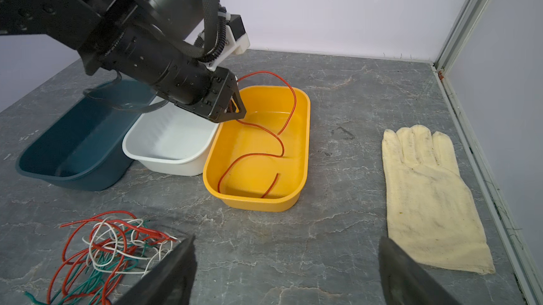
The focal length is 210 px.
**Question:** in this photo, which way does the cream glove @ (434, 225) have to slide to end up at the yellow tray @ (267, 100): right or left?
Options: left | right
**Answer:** left

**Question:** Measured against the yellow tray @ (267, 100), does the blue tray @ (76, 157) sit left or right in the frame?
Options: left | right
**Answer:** left

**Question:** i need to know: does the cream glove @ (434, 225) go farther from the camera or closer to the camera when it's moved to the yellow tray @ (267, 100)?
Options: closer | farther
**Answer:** farther

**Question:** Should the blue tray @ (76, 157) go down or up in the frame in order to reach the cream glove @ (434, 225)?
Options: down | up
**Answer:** down

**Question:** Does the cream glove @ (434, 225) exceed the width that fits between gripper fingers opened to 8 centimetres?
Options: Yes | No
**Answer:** Yes

